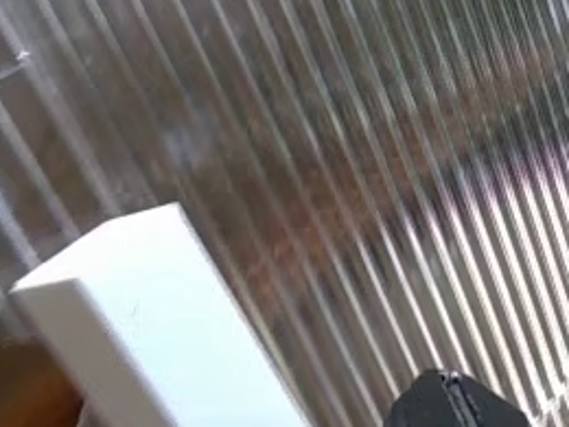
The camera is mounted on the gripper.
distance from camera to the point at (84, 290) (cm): 10.2
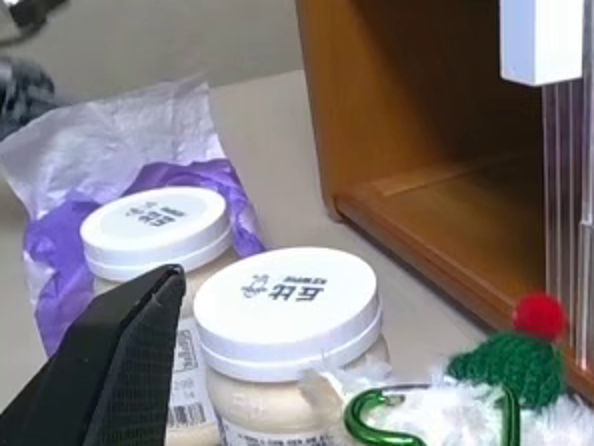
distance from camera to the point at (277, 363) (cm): 21.1
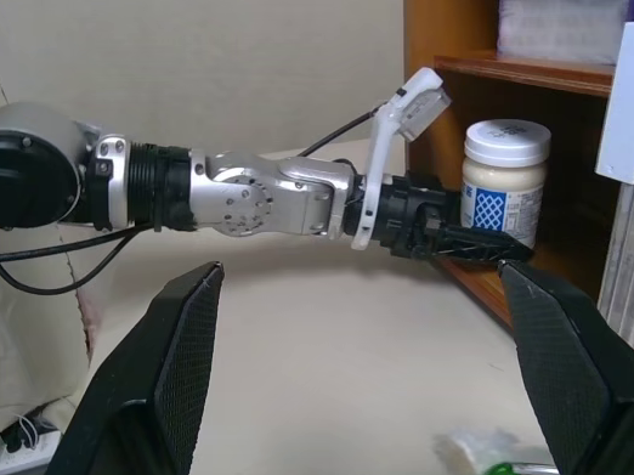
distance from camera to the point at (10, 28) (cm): 88.3
